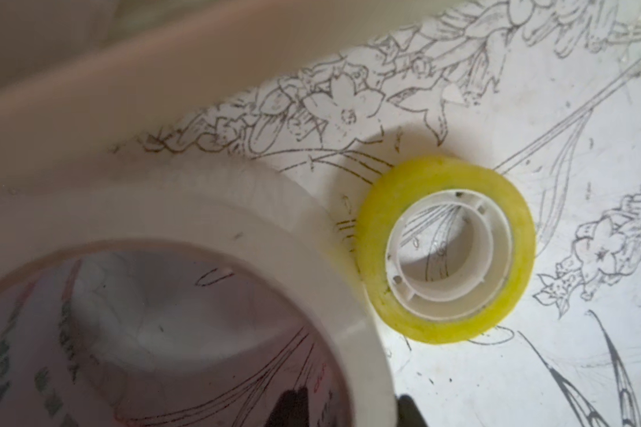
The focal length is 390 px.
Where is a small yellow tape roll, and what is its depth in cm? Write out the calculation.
Location: (422, 180)
Edges: (356, 250), (534, 250)
Size in pixels = 534 - 356 = 178 px
Actual size: about 5.1 cm
Depth = focal length * actual size / size in pixels = 390 * 5.1 / 178 = 11.2 cm
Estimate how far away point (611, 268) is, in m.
0.13
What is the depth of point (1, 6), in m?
0.09
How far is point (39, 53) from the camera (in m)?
0.10
